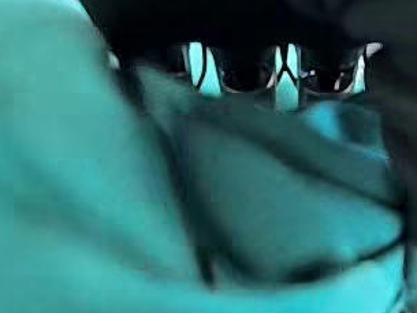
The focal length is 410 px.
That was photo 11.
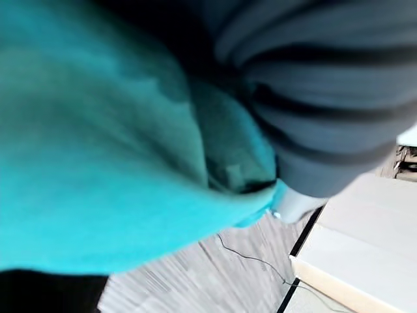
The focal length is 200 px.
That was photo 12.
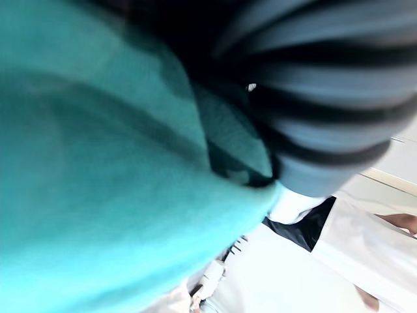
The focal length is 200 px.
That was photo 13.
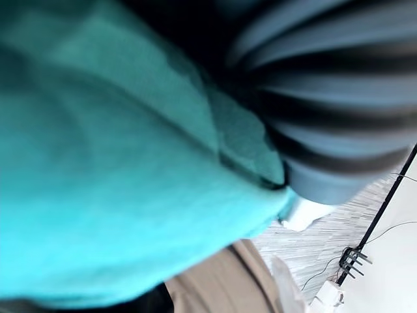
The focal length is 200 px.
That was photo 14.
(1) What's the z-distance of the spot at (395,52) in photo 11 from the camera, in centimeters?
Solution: Its depth is about 6.4 cm.
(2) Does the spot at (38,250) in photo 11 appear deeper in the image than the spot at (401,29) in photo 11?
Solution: Yes.
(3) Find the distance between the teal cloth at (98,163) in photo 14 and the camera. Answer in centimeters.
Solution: Depth: 4.9 cm.
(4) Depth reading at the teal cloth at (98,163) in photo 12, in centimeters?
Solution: It's 5.2 cm away.
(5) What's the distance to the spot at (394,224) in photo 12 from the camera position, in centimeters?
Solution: Close to 136.4 cm.
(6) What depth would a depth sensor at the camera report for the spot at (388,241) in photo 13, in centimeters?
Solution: I'd estimate 85.0 cm.
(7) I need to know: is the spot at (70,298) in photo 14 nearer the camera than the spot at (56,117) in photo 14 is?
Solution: No.
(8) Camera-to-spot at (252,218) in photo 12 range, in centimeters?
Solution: Roughly 10.7 cm from the viewpoint.
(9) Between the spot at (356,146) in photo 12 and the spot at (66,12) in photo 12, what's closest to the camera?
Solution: Pretty sure it's the spot at (66,12) in photo 12.
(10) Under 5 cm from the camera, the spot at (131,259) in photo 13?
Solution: No.
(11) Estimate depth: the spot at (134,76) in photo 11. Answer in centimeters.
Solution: Roughly 10.8 cm from the viewpoint.
